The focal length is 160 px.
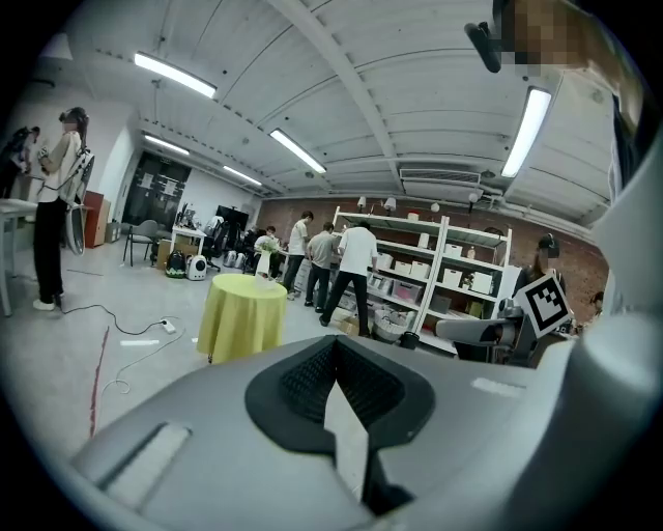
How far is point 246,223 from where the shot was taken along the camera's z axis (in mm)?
5404

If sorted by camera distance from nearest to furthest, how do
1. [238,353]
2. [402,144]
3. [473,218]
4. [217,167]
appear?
[238,353]
[402,144]
[473,218]
[217,167]

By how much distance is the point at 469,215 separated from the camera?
2208 mm

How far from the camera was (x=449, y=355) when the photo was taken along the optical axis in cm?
177.4

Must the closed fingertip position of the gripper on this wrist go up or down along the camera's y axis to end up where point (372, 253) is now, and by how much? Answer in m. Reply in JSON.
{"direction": "up", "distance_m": 0.195}

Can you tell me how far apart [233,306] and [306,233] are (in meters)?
2.238

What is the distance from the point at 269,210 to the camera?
5.510 m

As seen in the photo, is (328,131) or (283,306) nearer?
(283,306)

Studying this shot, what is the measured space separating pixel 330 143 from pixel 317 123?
1.531 feet

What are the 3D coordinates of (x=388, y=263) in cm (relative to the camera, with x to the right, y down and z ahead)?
(94.0, -0.5, 252.5)

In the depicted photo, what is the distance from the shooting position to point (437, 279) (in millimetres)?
2373

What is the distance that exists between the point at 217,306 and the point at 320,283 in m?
1.972

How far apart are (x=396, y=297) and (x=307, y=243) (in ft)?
6.434

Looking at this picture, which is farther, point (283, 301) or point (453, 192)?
point (453, 192)

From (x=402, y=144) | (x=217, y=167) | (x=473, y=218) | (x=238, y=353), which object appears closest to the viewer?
(x=238, y=353)

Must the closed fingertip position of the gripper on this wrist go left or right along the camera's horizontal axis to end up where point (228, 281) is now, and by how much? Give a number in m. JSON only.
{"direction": "left", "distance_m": 0.663}

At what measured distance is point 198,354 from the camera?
87.5 cm

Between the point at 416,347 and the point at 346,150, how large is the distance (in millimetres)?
3393

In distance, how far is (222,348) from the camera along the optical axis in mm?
705

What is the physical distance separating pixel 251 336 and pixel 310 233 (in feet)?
12.170

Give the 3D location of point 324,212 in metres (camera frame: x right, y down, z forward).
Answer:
(-0.218, -1.410, 4.086)

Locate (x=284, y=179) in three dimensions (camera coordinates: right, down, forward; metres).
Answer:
(-1.486, -2.590, 4.338)

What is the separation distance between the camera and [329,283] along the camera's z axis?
2.943 meters

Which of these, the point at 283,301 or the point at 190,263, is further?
the point at 190,263

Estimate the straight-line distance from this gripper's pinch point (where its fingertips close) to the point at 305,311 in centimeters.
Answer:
250.0

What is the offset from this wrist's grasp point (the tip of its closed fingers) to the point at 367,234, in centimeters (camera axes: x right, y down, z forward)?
(44.0, -43.6, 187.6)

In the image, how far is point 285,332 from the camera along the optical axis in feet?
5.535
